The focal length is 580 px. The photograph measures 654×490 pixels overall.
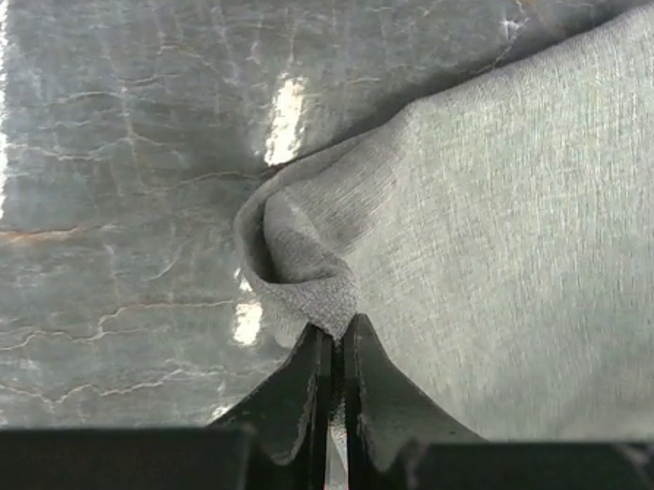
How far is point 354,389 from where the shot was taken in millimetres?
97

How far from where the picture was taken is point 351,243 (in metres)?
0.204

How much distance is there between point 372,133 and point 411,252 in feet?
0.169

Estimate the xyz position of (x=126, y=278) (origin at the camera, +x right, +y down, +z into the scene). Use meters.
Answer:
(-0.071, 0.012, 0.204)

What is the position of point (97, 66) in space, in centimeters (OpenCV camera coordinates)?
(-6.9, -5.3, 17.5)

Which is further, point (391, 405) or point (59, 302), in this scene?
point (59, 302)

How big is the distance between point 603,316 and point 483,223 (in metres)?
0.097

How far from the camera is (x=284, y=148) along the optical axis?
7.96 inches

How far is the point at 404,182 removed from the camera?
8.33 inches

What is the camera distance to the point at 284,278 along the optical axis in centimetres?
15.6

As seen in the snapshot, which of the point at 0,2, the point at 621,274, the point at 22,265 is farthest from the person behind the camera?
the point at 621,274

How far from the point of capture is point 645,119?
0.235 m

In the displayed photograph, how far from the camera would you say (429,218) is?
225 mm

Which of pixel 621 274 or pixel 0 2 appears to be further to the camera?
pixel 621 274

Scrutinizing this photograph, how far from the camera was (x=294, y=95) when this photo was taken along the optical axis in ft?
0.643

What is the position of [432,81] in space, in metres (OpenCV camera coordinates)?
(0.038, -0.060, 0.209)

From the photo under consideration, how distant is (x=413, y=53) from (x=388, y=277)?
0.085m

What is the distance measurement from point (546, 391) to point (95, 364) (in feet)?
0.711

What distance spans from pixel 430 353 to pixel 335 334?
0.134 metres

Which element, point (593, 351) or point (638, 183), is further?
point (593, 351)

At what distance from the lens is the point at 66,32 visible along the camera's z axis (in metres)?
0.169

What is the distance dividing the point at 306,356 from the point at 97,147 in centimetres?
11.1

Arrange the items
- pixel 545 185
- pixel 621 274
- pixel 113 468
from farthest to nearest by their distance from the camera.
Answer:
pixel 621 274 > pixel 545 185 > pixel 113 468
